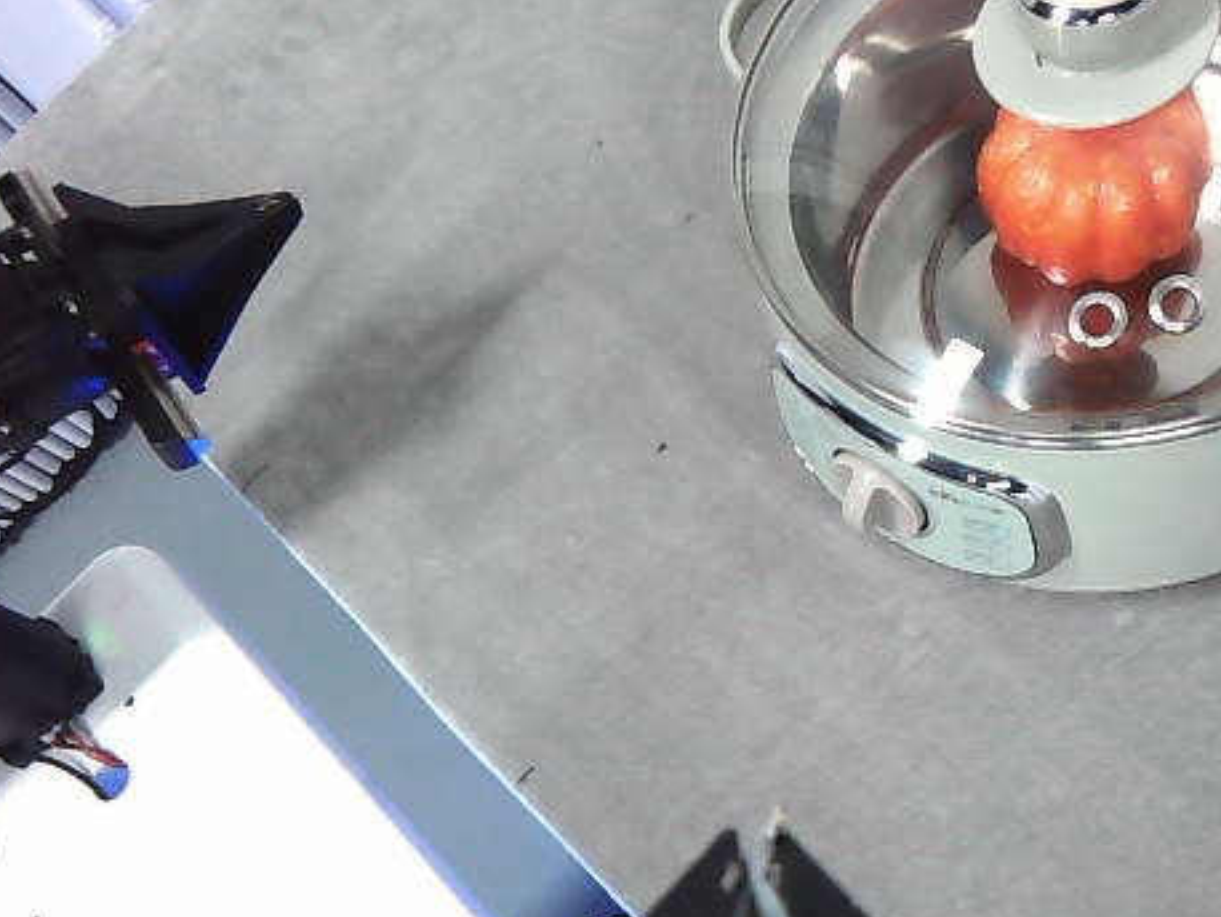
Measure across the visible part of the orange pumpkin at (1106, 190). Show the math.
Real size: about 7.1 cm
Endpoints: (986, 203), (1206, 181)
Size in the image = sqrt((1206 - 986)^2 + (203 - 181)^2) = 221 px
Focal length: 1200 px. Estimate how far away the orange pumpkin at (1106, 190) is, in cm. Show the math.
Depth = focal length * real size / size in the image = 1200 * 7.1 / 221 = 38.6 cm
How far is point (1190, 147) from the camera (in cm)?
39.0
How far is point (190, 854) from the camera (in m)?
0.522
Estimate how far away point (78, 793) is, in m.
0.546
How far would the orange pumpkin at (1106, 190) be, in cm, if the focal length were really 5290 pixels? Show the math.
Depth = focal length * real size / size in the image = 5290 * 7.1 / 221 = 170.0 cm
